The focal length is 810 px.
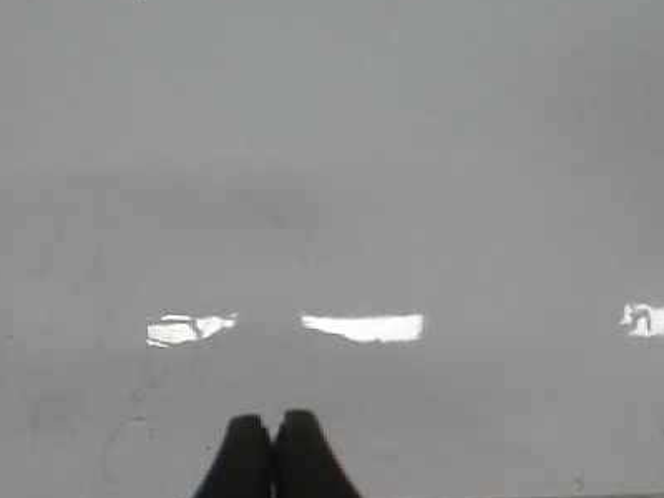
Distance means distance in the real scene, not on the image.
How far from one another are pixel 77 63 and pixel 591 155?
20.3 centimetres

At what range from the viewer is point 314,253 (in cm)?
31.7

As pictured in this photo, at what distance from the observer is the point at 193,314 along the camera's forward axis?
0.313 meters

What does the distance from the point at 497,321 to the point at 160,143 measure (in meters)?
0.148

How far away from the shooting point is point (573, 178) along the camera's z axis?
32.5 cm

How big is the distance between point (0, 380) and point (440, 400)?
0.560ft

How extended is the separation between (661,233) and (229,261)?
6.60 inches

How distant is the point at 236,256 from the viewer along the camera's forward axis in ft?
1.032

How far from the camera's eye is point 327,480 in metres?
0.092

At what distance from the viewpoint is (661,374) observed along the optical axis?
326 millimetres

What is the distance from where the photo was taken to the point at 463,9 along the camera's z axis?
0.322 m

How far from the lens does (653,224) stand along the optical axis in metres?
0.327

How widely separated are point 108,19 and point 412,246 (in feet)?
0.484

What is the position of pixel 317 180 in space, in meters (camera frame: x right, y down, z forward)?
(-0.006, -0.027, 0.317)

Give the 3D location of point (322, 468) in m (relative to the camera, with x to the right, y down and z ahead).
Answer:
(-0.001, 0.026, 0.095)

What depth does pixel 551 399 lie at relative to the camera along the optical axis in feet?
1.060

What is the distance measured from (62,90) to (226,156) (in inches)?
2.70

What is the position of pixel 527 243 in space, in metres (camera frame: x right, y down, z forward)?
(0.075, -0.002, 0.323)
